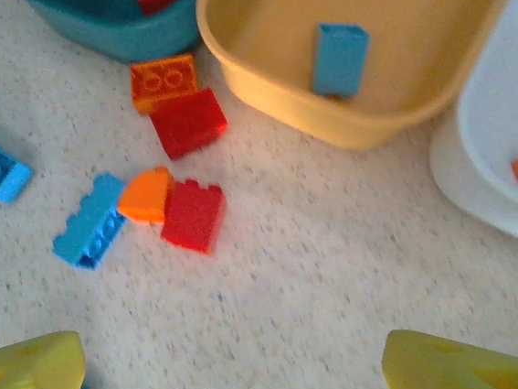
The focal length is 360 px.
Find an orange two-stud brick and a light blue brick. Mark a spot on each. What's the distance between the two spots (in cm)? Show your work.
Orange two-stud brick: at (163, 82), depth ≈ 26.1 cm
Light blue brick: at (340, 57), depth ≈ 23.7 cm
Gap in the image plane ≈ 12.2 cm
Depth gap = 26.1 - 23.7 = 2.4 cm
Total distance = sqrt(gap in the image plane^2 + depth gap^2) = sqrt(12.2^2 + 2.4^2) = 12.4 cm
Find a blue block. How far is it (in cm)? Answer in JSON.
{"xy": [89, 221], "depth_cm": 23.0}
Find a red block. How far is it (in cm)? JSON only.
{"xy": [193, 214], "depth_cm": 22.5}
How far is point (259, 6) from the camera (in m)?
0.281
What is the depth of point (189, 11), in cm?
22.6
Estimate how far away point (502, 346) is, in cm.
22.2
